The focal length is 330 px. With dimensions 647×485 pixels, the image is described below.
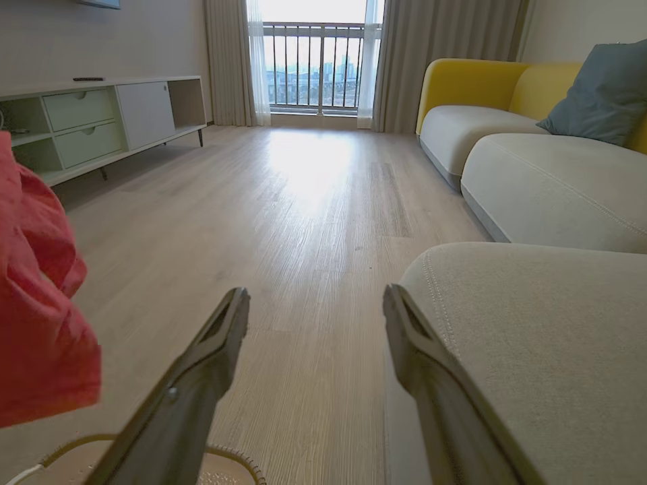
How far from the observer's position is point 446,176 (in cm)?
178.7

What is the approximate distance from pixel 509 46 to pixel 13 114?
369.6 cm

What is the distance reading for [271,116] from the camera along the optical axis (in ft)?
11.541

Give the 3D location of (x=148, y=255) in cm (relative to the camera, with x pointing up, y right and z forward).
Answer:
(-4.6, -59.8, 112.5)

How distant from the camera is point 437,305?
0.402 metres

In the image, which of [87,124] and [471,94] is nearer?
[87,124]

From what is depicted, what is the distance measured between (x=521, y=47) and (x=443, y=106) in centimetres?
138.4

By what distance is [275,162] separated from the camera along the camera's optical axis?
2222mm

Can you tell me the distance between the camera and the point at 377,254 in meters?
1.171

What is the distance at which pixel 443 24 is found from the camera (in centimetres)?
303.5

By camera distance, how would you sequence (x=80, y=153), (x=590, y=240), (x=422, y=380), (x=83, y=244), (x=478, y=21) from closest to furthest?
1. (x=422, y=380)
2. (x=590, y=240)
3. (x=83, y=244)
4. (x=80, y=153)
5. (x=478, y=21)

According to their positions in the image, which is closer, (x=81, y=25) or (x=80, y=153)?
(x=80, y=153)

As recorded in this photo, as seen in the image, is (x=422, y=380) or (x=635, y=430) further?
(x=635, y=430)

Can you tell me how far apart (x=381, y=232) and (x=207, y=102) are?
2704 mm

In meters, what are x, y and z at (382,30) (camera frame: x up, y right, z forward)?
(1.952, 0.543, 3.077)

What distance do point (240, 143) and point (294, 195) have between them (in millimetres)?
1268

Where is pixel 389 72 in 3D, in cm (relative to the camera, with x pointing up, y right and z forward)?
(163.3, 63.6, 322.3)

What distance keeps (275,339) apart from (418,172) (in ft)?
5.282

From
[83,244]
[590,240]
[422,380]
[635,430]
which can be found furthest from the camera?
[83,244]

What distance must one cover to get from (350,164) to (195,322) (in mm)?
1653

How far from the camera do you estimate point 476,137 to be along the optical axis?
1613 mm

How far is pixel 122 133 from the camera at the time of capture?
1.613 metres

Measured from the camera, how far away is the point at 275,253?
3.794 feet
